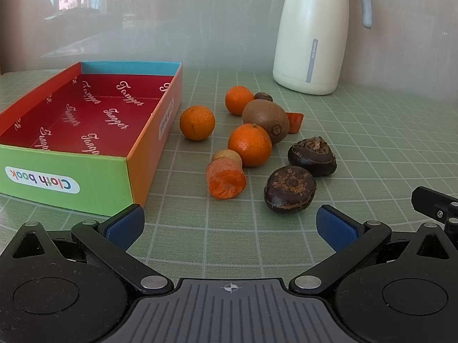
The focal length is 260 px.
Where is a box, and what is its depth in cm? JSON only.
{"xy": [82, 142], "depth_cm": 25.5}
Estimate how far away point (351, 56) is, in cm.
53.2
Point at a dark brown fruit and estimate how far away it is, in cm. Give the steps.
Location: (290, 186)
Endpoints: (264, 189), (315, 189)
Size in the image = 315 − 264 = 51 px
Physical size ≈ 4.0 cm
Distance = focal length × physical size / size in the image = 260 × 4.0 / 51 = 20.4 cm
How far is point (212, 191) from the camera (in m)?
0.202
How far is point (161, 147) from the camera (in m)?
0.245
